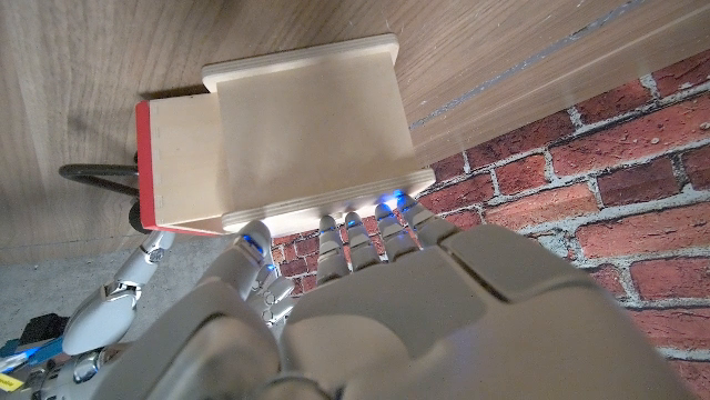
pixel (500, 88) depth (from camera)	31.2 centimeters
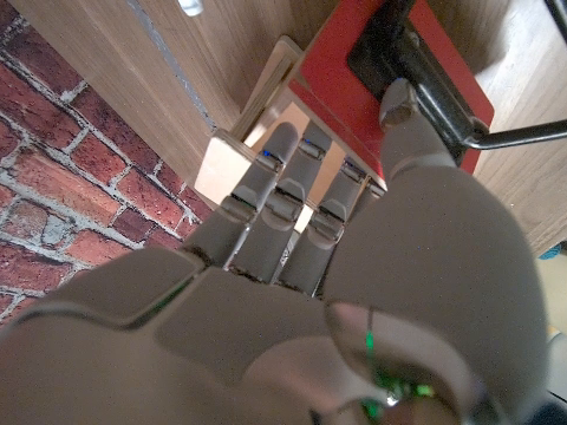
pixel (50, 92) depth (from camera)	48.2 centimeters
